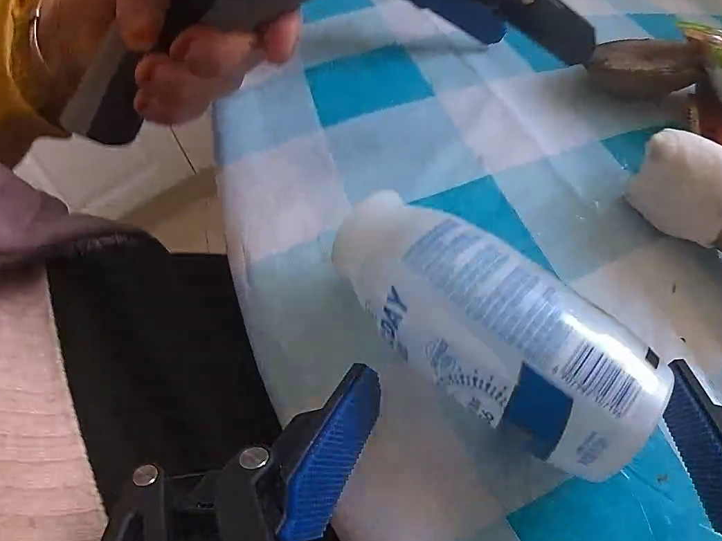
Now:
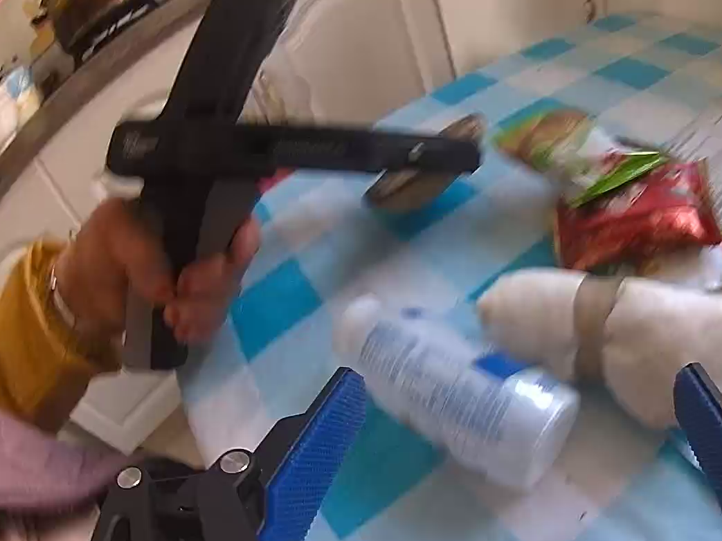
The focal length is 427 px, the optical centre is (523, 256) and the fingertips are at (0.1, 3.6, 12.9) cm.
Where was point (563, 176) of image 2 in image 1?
out of view
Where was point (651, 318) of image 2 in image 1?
out of view
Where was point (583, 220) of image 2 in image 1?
out of view
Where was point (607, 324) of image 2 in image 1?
out of view
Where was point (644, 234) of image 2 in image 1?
out of view
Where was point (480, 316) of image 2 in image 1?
[651, 152]
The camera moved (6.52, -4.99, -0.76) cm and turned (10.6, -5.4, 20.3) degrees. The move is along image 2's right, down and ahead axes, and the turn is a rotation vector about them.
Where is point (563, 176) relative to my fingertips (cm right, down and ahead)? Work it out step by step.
Match in image 1: out of view, so can't triangulate
Depth by eye ≈ 20.0 cm
Right of the camera = (x - centre x) × depth / focal length = (563 - 523) × 20.0 / 427 = 1.9 cm
Down from the camera = (y - centre y) × depth / focal length = (176 - 256) × 20.0 / 427 = -3.7 cm
From the fingertips = (right, down, depth) - fingertips = (1.9, -3.7, 20.0) - (0.1, 3.6, 12.9) = (1.8, -7.3, 7.1) cm
If I closed now, would that point be between the fingertips? no
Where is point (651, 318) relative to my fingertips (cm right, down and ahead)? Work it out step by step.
Match in image 1: out of view, so can't triangulate
Depth by eye ≈ 13.5 cm
Right of the camera ≈ 4.2 cm
Down from the camera ≈ 2.0 cm
From the fingertips = (right, down, depth) - fingertips = (4.2, 2.0, 13.5) - (0.1, 3.6, 12.9) = (4.1, -1.6, 0.6) cm
If I closed now, would that point be between the fingertips? maybe
